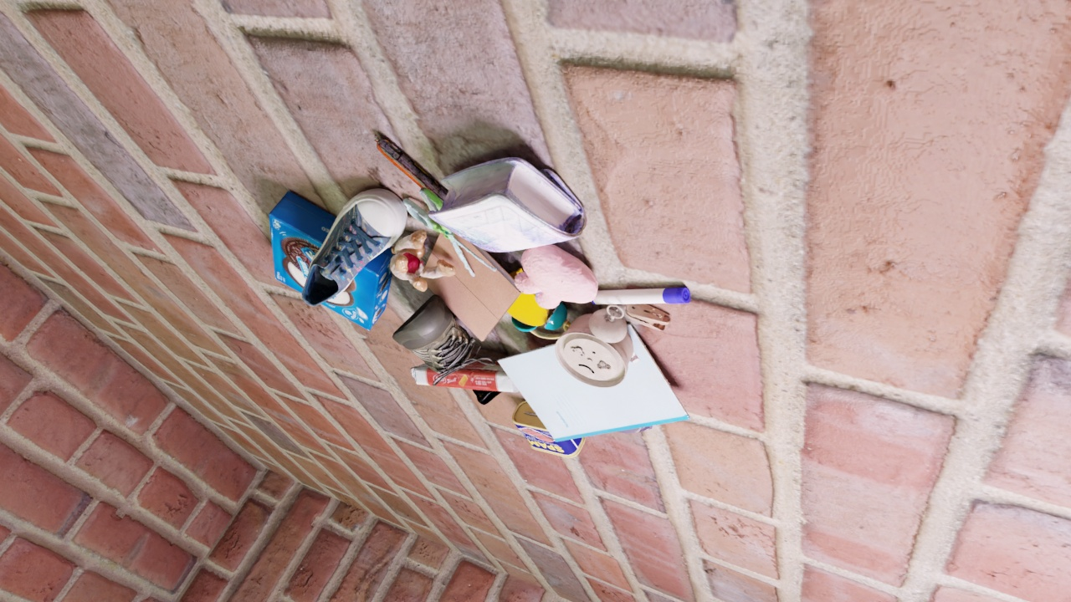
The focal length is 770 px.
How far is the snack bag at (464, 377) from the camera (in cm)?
133.6
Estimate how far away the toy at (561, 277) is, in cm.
98.9
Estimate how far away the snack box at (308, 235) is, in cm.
127.8
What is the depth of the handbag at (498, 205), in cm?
90.8
